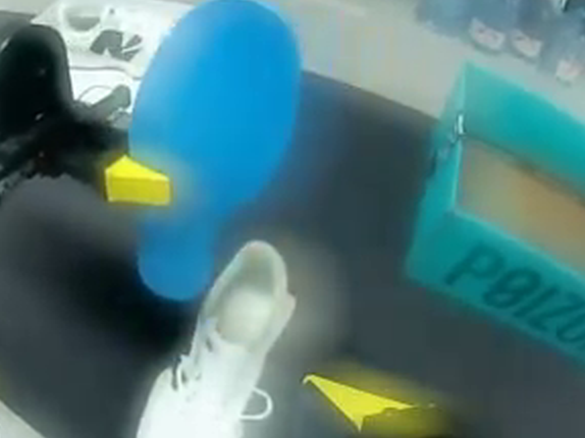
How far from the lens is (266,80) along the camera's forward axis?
0.187 m

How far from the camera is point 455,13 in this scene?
2124mm

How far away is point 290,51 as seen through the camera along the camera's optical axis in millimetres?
181

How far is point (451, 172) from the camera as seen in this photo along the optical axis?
1.569 ft

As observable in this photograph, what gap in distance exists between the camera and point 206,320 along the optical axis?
416 millimetres

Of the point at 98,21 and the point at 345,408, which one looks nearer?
the point at 345,408

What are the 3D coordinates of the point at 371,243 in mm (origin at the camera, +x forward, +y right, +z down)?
(586, 111, 32)

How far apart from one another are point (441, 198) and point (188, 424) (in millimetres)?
365

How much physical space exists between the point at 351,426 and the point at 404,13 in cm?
263.5

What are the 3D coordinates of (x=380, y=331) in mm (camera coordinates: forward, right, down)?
(523, 116, 136)

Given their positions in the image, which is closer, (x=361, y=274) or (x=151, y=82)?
(x=151, y=82)

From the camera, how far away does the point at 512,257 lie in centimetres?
44.4

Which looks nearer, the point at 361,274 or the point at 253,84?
the point at 253,84

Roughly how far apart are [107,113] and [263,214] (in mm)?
320

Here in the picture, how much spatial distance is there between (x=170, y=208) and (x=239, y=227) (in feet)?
1.029

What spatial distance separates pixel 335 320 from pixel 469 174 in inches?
13.19

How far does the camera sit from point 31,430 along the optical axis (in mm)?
948

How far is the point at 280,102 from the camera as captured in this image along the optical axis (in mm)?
192

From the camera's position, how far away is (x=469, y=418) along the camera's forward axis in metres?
0.477

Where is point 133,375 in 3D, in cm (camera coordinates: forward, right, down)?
(45.5, -17.8, 18.6)

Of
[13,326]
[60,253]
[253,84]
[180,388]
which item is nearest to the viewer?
[253,84]

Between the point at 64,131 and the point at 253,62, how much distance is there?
0.163 meters

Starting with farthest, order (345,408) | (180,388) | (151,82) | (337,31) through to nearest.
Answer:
1. (337,31)
2. (180,388)
3. (151,82)
4. (345,408)
